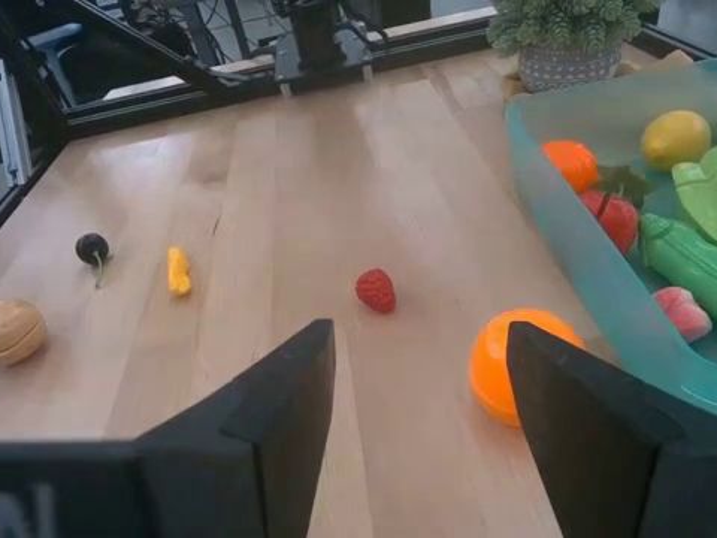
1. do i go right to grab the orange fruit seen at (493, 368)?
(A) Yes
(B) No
(A) Yes
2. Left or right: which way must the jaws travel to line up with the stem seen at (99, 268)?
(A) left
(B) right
(A) left
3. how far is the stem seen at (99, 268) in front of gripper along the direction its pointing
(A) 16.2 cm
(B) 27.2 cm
(B) 27.2 cm
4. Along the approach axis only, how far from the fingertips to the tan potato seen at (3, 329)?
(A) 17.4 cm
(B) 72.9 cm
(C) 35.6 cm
(A) 17.4 cm
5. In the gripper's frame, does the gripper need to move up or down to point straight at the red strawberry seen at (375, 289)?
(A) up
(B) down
(B) down
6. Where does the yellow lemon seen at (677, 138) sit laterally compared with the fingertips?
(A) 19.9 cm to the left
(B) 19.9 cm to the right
(B) 19.9 cm to the right
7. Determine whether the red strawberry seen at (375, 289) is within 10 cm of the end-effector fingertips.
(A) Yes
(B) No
(B) No
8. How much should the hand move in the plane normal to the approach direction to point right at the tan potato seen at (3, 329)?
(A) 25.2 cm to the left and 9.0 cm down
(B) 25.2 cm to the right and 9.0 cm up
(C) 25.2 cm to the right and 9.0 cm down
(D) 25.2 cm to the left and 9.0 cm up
(A) 25.2 cm to the left and 9.0 cm down
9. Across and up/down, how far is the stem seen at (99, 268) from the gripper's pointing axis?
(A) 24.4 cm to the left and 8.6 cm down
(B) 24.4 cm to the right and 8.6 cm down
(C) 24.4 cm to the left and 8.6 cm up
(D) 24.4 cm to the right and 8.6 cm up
(A) 24.4 cm to the left and 8.6 cm down
